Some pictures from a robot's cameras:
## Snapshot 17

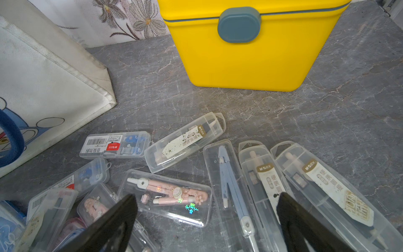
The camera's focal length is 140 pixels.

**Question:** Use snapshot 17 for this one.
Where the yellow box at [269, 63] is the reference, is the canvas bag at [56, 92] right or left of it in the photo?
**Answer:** left

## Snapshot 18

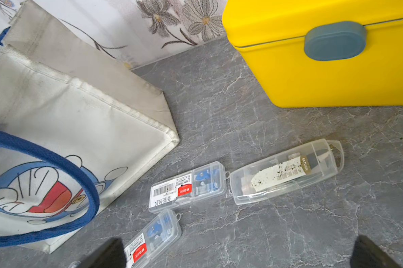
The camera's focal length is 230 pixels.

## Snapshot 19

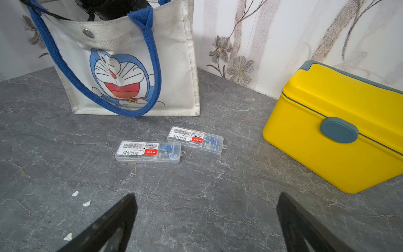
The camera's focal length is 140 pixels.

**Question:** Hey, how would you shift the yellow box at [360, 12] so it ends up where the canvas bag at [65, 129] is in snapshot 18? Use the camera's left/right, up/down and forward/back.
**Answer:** left 30 cm, then down 8 cm, then forward 12 cm

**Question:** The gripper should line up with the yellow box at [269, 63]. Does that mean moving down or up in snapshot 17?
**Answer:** up

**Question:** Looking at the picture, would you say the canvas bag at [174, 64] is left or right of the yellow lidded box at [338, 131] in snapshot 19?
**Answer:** left

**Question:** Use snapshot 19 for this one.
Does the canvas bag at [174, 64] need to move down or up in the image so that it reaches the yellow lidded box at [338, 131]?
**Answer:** down

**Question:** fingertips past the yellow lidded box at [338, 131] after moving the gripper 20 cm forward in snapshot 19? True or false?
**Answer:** true

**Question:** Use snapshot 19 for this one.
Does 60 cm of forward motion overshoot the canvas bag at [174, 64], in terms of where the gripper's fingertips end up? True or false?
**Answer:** true

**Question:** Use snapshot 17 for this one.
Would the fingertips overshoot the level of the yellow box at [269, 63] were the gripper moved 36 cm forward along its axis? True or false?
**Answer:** true

